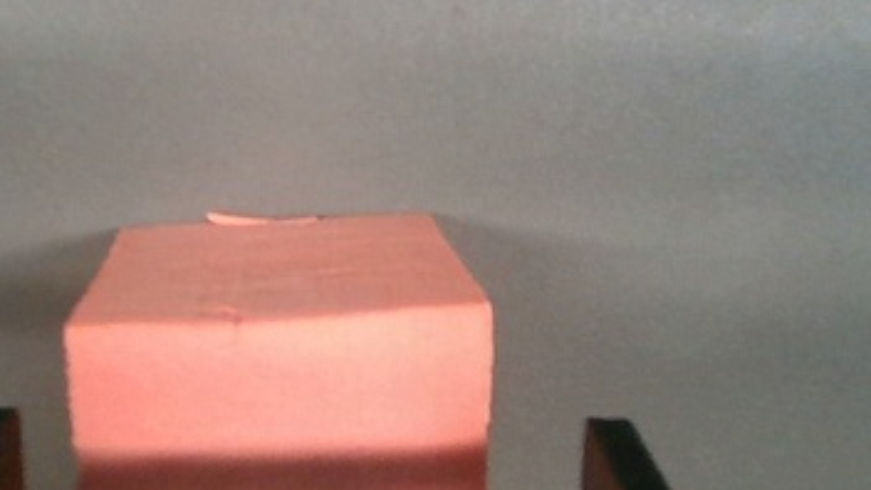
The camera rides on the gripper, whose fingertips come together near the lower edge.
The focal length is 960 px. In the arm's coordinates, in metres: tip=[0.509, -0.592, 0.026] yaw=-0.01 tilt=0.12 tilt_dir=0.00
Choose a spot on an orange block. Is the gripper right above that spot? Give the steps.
Orange block: pixel (278, 360)
Where the gripper would land: (304, 472)
Gap right in the picture ≈ -0.004 m
Gap up in the picture ≈ 0.029 m
Picture right, in the arm's axes = (cos(yaw), sin(yaw)) = (cos(-0.01), sin(-0.01)) = (1.000, -0.010)
Picture up, in the arm's axes = (-sin(yaw), cos(yaw)) = (0.010, 1.000)
Move = gap right × picture right + gap up × picture up = -0.004 × (1.000, -0.010) + 0.029 × (0.010, 1.000) = (-0.004, 0.029) m
Target = tip + move = (0.509, -0.592) + (-0.004, 0.029) = (0.505, -0.563) m
Length of the move = √((-0.004)² + 0.029²) = 0.029 m
Lined up (within 0.02 m)? 0.029 ≥ 0.02, so no
